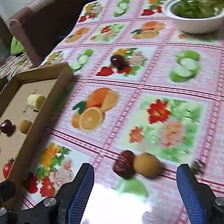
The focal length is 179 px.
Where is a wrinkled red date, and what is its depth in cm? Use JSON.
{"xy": [124, 164], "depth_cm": 19.3}
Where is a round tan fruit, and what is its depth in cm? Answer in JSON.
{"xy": [147, 164], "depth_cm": 18.0}
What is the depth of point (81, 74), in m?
0.361
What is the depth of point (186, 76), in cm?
26.7
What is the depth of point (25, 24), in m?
1.016
